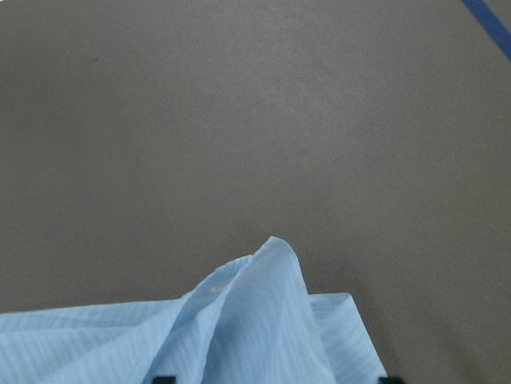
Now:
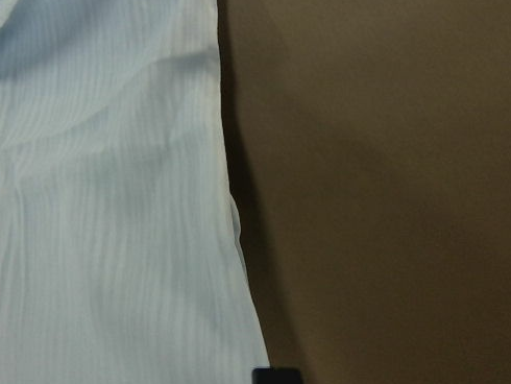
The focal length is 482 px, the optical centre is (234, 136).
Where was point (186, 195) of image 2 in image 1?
out of view
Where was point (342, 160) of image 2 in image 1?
out of view
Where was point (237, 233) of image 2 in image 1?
out of view
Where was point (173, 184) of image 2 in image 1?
out of view
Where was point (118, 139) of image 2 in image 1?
out of view
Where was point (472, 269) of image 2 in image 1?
out of view
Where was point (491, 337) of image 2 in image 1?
out of view
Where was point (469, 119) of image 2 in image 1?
out of view
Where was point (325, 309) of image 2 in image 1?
out of view
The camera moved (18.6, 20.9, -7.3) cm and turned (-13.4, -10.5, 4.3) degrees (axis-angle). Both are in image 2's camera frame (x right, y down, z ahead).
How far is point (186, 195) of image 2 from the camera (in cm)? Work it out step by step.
In image 1: out of view, so can't triangulate
Estimated depth ≈ 25.0 cm
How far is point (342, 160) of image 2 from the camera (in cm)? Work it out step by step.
In image 1: out of view, so can't triangulate
Estimated depth ≈ 23.5 cm
